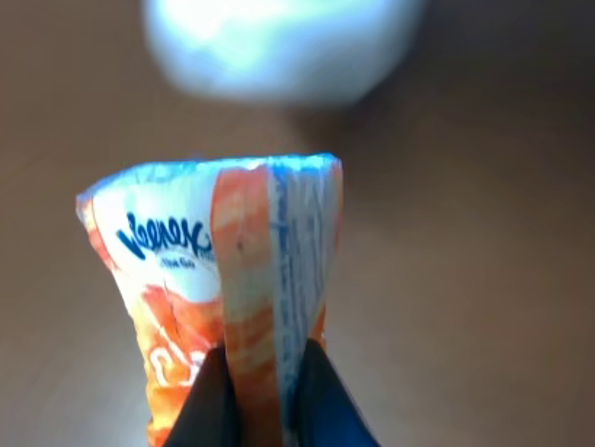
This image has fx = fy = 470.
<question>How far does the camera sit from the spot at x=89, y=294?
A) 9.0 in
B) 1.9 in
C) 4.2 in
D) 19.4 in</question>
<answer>A</answer>
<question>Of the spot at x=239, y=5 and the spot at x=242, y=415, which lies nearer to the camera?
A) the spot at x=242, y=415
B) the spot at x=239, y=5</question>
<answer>A</answer>
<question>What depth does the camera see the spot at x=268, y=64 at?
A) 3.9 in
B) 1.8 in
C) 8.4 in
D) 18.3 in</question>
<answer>C</answer>
